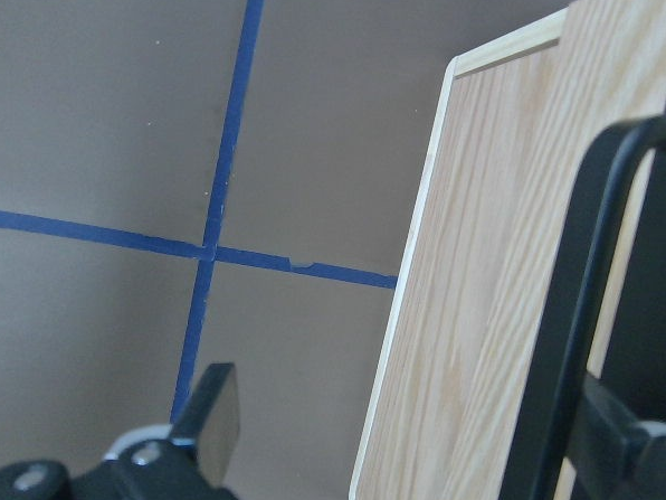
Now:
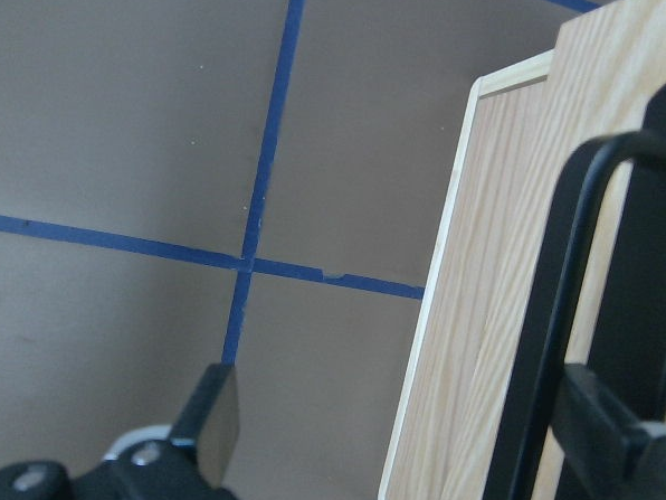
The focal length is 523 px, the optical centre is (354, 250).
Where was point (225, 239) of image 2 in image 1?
[185, 227]
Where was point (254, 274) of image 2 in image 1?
[216, 263]
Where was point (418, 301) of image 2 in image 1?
[391, 291]
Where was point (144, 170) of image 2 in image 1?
[96, 152]
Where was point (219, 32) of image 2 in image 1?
[176, 4]
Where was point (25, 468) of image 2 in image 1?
on the gripper
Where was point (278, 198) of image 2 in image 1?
[242, 183]
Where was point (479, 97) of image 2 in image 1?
[455, 78]
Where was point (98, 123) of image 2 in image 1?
[45, 101]
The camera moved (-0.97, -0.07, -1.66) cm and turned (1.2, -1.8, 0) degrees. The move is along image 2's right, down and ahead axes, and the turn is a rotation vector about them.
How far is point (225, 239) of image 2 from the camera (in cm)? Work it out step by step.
Match in image 1: (185, 227)
Lens distortion: small
Without the rotation = (185, 227) rotated by (-1.2, 1.8, 0) degrees = (203, 238)
Shift in x = 203 - 225 = -22 px
Pixels from centre = 203 - 354 = -151 px
Depth = (focal length × move right - pixels from centre × move ahead) / shift = (523 × (-0.97) - (-151) × (-1.66)) / (-22) = (-507.31 - 250.66) / (-22) = -757.97 / (-22) = 34.5 cm
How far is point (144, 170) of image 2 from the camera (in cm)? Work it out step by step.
Match in image 1: (96, 152)
Lens distortion: small
Without the rotation = (96, 152) rotated by (-1.2, 1.8, 0) degrees = (117, 165)
Shift in x = 117 - 144 = -27 px
Pixels from centre = 117 - 354 = -237 px
Depth = (focal length × move right - pixels from centre × move ahead) / shift = (523 × (-0.97) - (-237) × (-1.66)) / (-27) = (-507.31 - 393.42) / (-27) = -900.73 / (-27) = 33.4 cm
